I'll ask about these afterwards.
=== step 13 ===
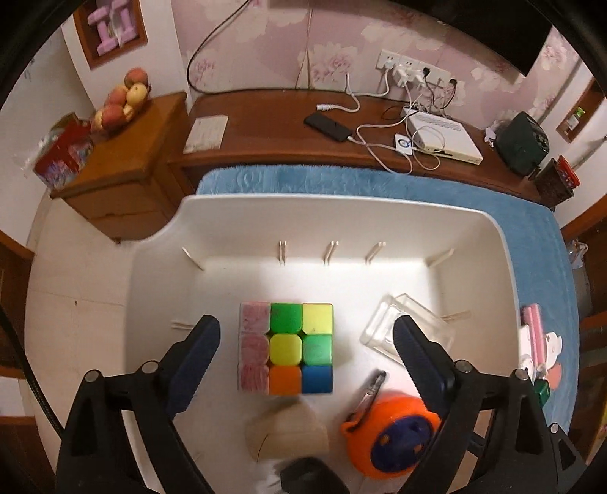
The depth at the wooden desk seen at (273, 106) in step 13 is 708 mm.
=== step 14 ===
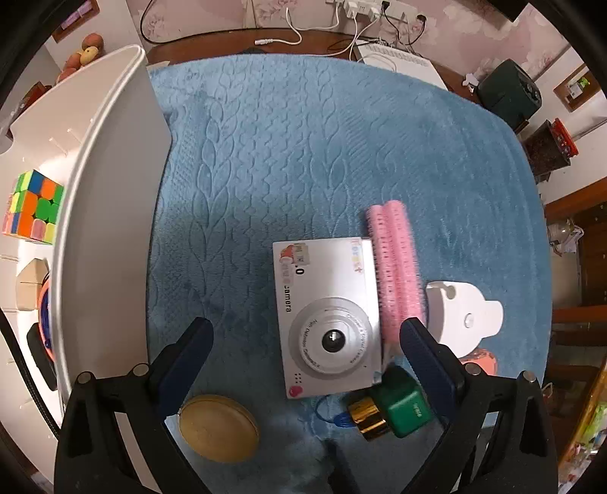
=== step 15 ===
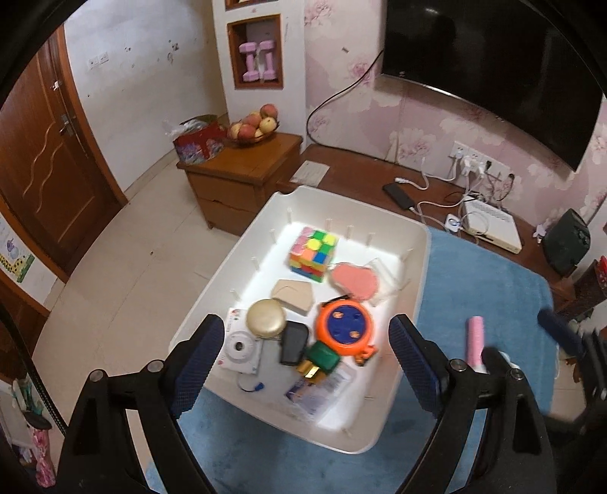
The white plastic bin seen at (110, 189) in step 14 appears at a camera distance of 73 mm.
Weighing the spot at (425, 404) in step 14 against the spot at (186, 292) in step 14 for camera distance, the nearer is the spot at (425, 404) in step 14.
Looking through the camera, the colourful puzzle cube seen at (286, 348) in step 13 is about 116 mm away.
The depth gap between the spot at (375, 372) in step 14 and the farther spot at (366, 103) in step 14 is 51 mm.
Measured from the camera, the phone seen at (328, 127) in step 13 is 664 mm away.
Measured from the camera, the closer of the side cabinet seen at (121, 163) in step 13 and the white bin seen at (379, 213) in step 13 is the white bin.
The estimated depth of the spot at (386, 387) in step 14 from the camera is 115 mm.
